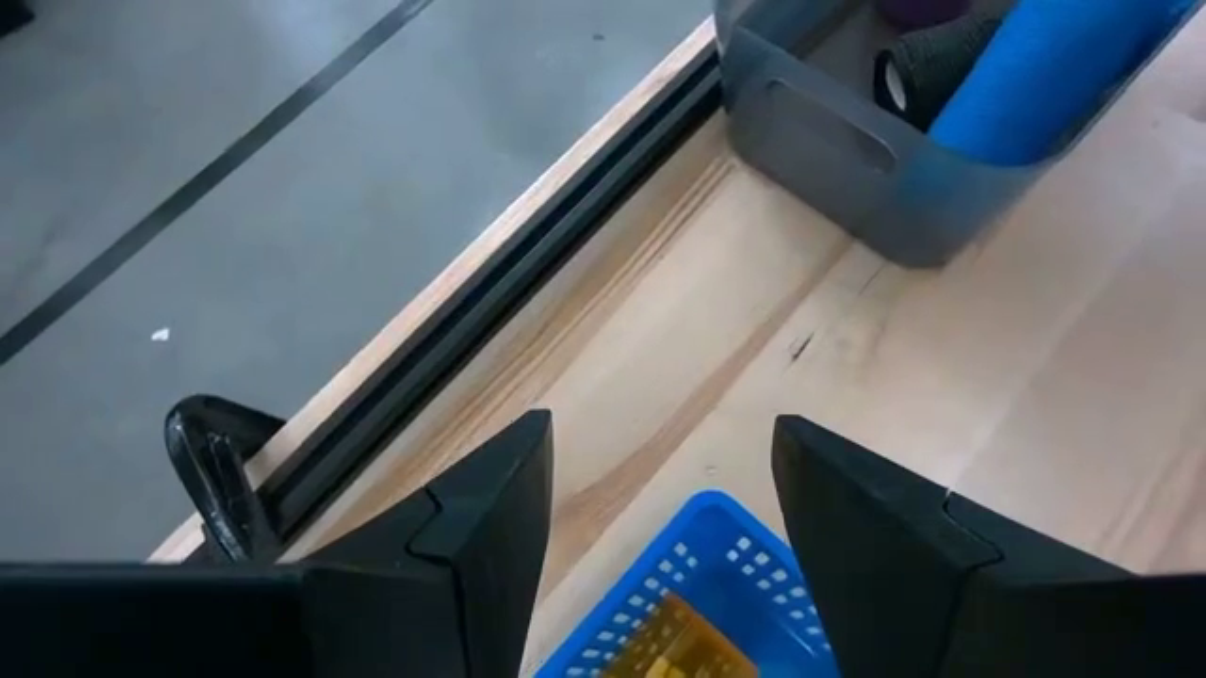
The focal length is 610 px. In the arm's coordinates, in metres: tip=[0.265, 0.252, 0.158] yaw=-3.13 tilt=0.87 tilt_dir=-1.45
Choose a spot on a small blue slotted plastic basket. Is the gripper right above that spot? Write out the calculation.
Small blue slotted plastic basket: pixel (718, 558)
Spot straight below the gripper: (681, 550)
Error right in the image ≈ 0.012 m
Error up in the image ≈ 0.003 m
Image right, in the arm's axes = (cos(yaw), sin(yaw)) = (cos(-3.13), sin(-3.13)) = (-1.000, -0.012)
Image up, in the arm's axes = (-sin(yaw), cos(yaw)) = (0.012, -1.000)
Move = error right × image right + error up × image up = 0.012 × (-1.000, -0.012) + 0.003 × (0.012, -1.000) = (-0.012, -0.003) m
Target = tip + move = (0.265, 0.252) + (-0.012, -0.003) = (0.253, 0.249) m
Length of the move = √((-0.012)² + (-0.003)²) = 0.012 m
Lined up (within 0.02 m)? 0.012 < 0.02, so yes
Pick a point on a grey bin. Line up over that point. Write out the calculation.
Grey bin: pixel (914, 198)
Spot straight below the gripper: (681, 550)
Error right in the image ≈ 0.093 m
Error up in the image ≈ 0.118 m
Image right, in the arm's axes = (cos(yaw), sin(yaw)) = (cos(-3.13), sin(-3.13)) = (-1.000, -0.012)
Image up, in the arm's axes = (-sin(yaw), cos(yaw)) = (0.012, -1.000)
Move = error right × image right + error up × image up = 0.093 × (-1.000, -0.012) + 0.118 × (0.012, -1.000) = (-0.092, -0.119) m
Target = tip + move = (0.265, 0.252) + (-0.092, -0.119) = (0.173, 0.133) m
Length of the move = √((-0.092)² + (-0.119)²) = 0.150 m
Already lined up (within 0.02 m)? 0.150 ≥ 0.02, so no
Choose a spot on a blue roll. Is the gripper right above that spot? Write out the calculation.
Blue roll: pixel (1069, 46)
Spot straight below the gripper: (681, 550)
Error right in the image ≈ 0.151 m
Error up in the image ≈ 0.162 m
Image right, in the arm's axes = (cos(yaw), sin(yaw)) = (cos(-3.13), sin(-3.13)) = (-1.000, -0.012)
Image up, in the arm's axes = (-sin(yaw), cos(yaw)) = (0.012, -1.000)
Move = error right × image right + error up × image up = 0.151 × (-1.000, -0.012) + 0.162 × (0.012, -1.000) = (-0.149, -0.164) m
Target = tip + move = (0.265, 0.252) + (-0.149, -0.164) = (0.116, 0.088) m
Length of the move = √((-0.149)² + (-0.164)²) = 0.222 m
Lined up (within 0.02 m)? 0.222 ≥ 0.02, so no
